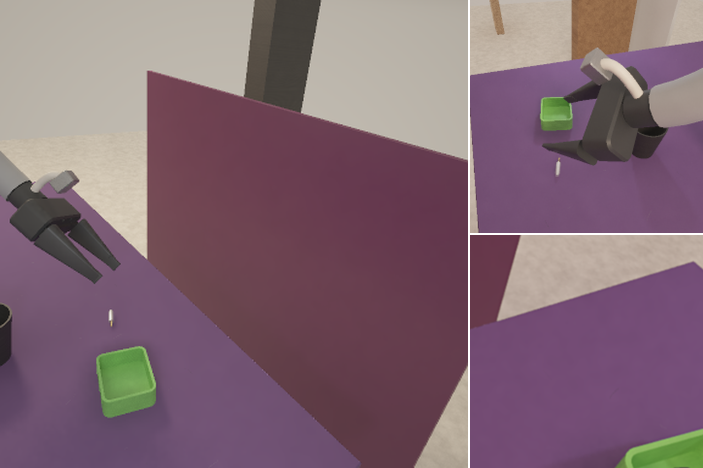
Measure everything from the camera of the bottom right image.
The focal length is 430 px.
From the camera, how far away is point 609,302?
1.489 ft

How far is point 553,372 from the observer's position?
35.9 centimetres

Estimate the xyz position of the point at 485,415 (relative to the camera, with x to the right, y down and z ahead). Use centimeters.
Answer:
(-7.3, 4.6, 30.8)

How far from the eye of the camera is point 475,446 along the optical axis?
0.948 ft

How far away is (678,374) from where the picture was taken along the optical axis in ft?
1.359

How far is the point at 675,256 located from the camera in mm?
2464

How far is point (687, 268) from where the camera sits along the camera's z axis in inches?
22.32

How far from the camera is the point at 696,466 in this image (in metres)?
0.341

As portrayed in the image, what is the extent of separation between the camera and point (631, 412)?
36.0cm

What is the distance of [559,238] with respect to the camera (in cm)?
215.4
